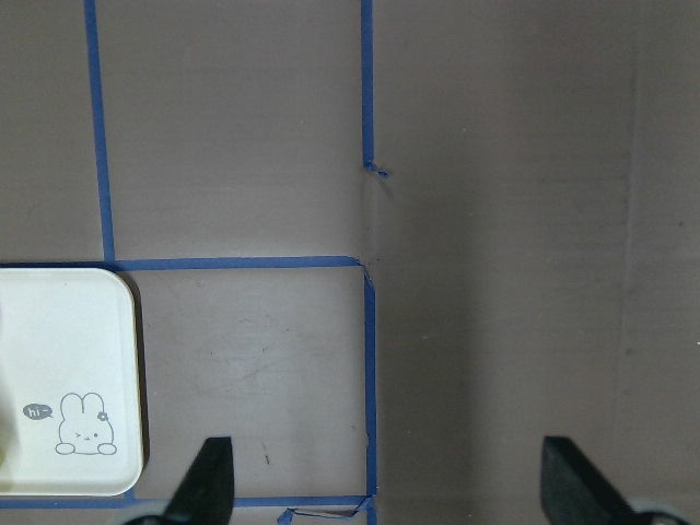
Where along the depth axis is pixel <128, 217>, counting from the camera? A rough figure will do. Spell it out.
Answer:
Four hundred sixty-two millimetres
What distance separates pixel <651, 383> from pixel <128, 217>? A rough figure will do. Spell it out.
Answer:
Five hundred nineteen millimetres
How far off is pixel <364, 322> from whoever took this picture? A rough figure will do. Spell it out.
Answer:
Four hundred seventy-seven millimetres
